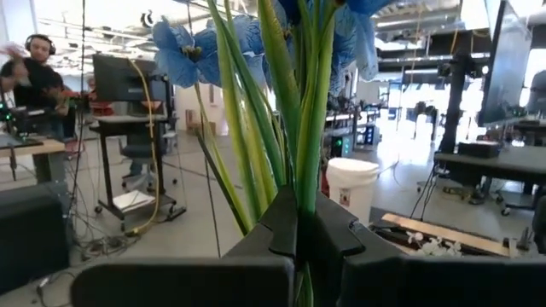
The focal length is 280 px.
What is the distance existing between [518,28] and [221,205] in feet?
8.997

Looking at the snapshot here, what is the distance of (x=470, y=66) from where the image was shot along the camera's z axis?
1.087 m

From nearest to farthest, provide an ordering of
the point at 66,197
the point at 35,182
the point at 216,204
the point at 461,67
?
the point at 461,67
the point at 66,197
the point at 35,182
the point at 216,204

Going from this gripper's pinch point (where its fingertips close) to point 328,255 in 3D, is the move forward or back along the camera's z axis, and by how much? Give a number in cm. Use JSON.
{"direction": "back", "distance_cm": 4.0}

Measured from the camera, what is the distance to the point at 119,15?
4948mm

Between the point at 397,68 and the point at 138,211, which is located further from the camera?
the point at 397,68

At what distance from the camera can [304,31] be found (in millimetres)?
98

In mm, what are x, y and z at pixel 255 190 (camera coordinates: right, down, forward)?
(-9, 15, 121)

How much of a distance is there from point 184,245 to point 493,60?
2266 millimetres

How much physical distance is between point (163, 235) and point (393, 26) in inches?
209.15

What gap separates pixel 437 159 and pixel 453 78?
0.339m

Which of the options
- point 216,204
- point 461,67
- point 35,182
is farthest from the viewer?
point 216,204

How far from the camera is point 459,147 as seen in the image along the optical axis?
3.737 ft

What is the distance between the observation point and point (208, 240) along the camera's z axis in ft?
7.773

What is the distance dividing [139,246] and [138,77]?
1404 mm

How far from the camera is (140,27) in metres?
5.231

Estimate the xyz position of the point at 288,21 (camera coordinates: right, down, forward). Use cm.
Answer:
(0.5, -5.0, 10.3)

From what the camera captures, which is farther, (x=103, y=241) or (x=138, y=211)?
(x=138, y=211)

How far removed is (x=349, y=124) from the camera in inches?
211.02

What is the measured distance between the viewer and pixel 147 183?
3.086 m

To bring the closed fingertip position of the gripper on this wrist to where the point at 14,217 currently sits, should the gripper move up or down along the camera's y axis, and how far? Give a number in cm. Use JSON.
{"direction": "down", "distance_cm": 36.4}

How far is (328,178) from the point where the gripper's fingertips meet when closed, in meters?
2.617

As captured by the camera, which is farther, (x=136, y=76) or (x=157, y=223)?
(x=157, y=223)

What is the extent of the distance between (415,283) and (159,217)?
297.4cm

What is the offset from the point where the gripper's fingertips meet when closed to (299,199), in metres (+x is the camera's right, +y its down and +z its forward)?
(-0.002, -0.005, -0.019)

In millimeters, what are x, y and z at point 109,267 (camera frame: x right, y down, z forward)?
(-21, 14, 35)

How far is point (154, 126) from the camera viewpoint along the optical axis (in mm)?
2488
